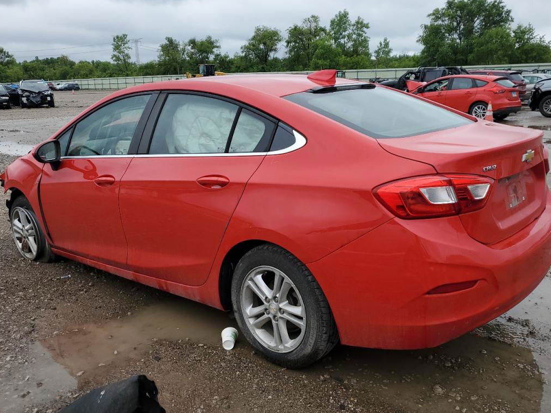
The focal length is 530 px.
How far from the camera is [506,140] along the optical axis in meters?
2.78

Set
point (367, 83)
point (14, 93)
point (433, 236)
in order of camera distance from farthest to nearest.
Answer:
1. point (14, 93)
2. point (367, 83)
3. point (433, 236)

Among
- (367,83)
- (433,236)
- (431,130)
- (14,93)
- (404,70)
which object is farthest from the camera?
(404,70)

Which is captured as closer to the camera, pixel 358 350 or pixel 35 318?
pixel 358 350

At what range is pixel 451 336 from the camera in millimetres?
2483

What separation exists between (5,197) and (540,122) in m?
14.5

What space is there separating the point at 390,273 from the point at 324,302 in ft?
1.40

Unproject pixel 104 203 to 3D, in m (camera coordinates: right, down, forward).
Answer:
(-1.18, -0.02, 3.70)

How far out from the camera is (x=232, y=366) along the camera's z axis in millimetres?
3076

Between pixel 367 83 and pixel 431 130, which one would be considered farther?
pixel 367 83

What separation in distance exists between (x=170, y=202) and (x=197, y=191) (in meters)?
0.25

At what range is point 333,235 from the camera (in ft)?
8.23

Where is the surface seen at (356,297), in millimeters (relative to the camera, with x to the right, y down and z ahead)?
(387, 433, 2523)

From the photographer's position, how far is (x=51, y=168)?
425cm

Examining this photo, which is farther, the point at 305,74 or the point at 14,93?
the point at 14,93

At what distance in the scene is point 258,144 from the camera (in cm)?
294

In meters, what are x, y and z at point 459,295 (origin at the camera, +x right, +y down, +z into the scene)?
(0.83, 0.40, 2.38)

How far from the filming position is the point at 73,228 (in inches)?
162

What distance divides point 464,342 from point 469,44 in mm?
77867

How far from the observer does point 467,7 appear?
248ft

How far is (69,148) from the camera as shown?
13.9 ft

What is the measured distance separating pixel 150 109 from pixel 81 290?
5.29 ft

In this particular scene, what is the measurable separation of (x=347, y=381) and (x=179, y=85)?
2122 millimetres
